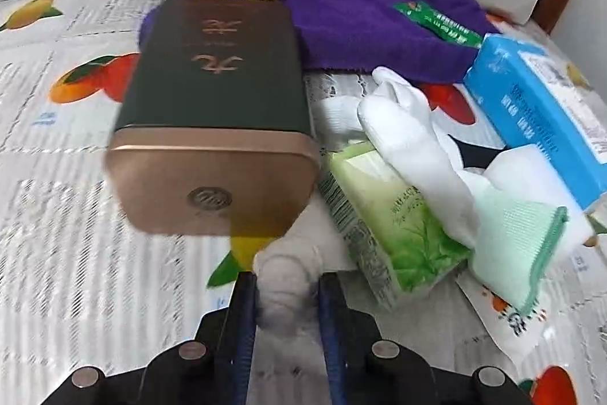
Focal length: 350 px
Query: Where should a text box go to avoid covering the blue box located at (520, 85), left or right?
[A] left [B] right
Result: A
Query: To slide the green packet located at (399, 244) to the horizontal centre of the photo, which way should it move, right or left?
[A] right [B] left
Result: B
